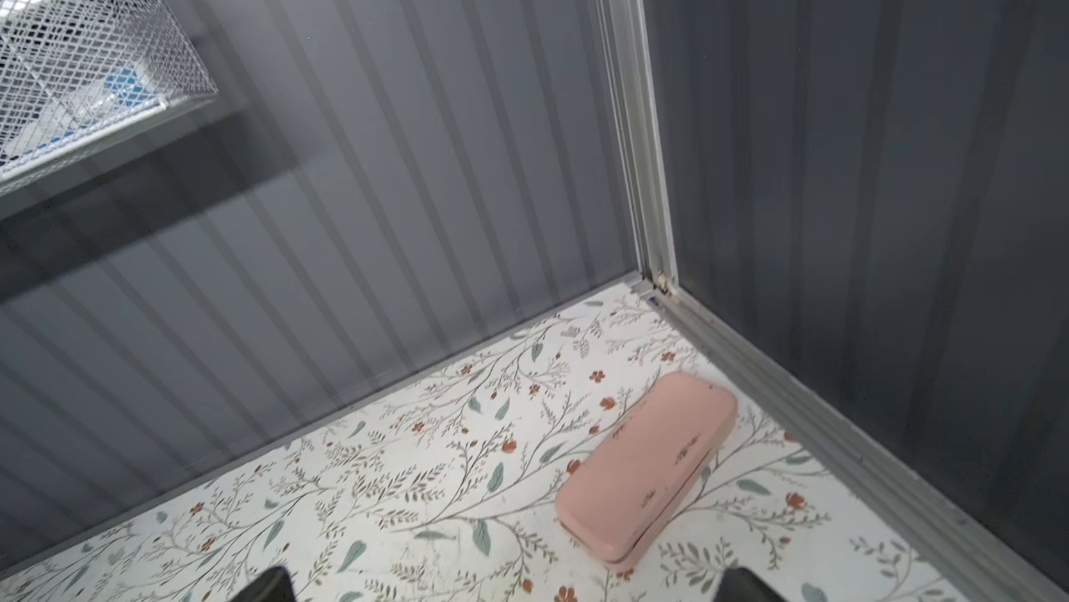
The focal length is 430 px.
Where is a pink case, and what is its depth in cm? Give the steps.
Pixel: (619, 500)
Endpoints: (583, 544), (713, 385)
Span in pixels = √((713 - 583)² + (544 - 385)²) = 205 px
Actual span ≈ 16.3 cm
Depth = focal length × actual span / span in pixels = 430 × 16.3 / 205 = 34.2 cm
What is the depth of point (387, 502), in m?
0.43
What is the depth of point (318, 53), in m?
0.41
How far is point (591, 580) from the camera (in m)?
0.31
